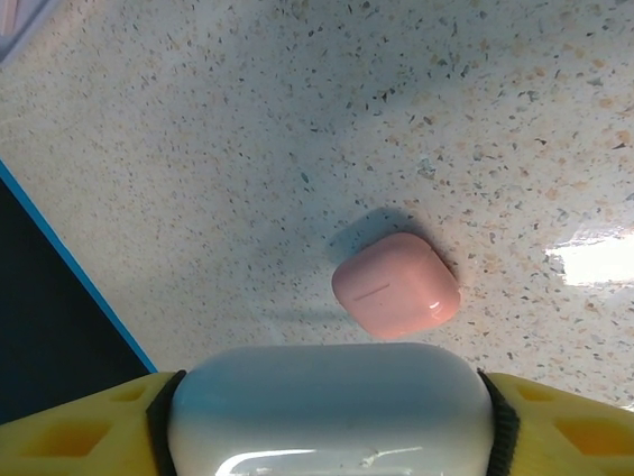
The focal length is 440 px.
What's the as-the-crow-flies distance from the white case located at (329, 410) to the pink case located at (396, 285), in centimetres? No need to be exact. Don't use digits. Twelve centimetres.
How far apart, point to point, are the spot at pixel (145, 46) and the spot at pixel (257, 133), in centimetres? No need to be exact. Don't use digits. Eight centimetres.
How far back from the lens is the pink case located at (396, 285), in centimetres? No need to be exact. Don't use digits. Eighteen centimetres.
Let me check the distance from the spot at pixel (128, 300) to the spot at pixel (463, 239). In centimetres, please. No need to be exact. Don't use digits. Thirty-nine centimetres.
depth check: the spot at pixel (456, 49) beyond the white case located at (329, 410)? (Y/N) Y.
